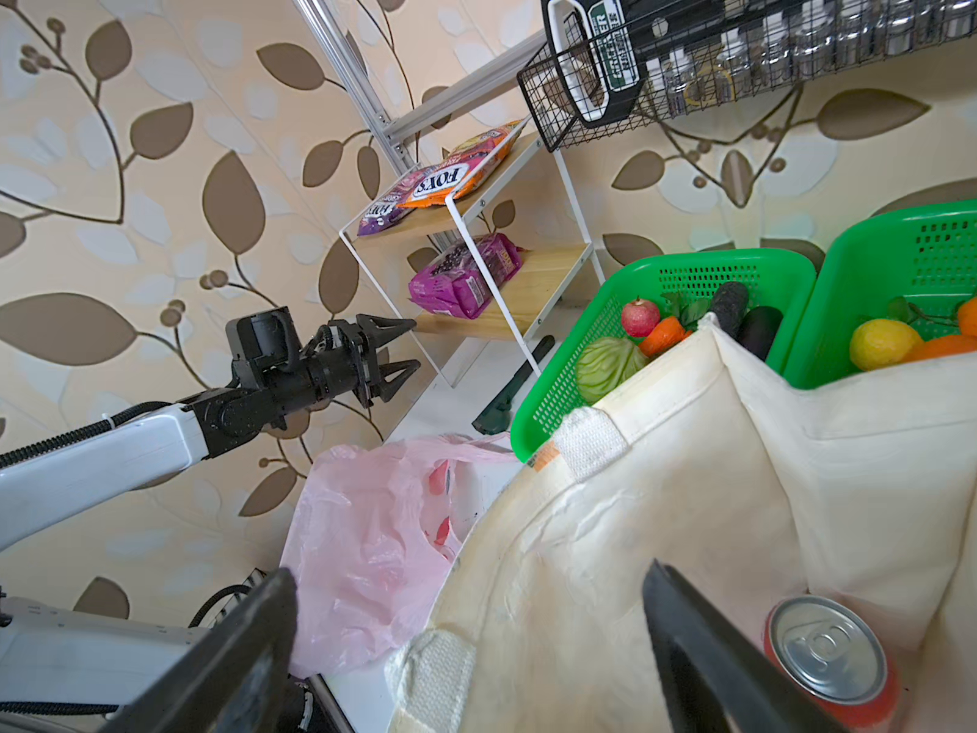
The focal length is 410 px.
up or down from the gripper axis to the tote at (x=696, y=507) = down
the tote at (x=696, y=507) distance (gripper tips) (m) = 0.264
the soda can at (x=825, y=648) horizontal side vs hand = right
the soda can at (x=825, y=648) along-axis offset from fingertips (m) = 0.082
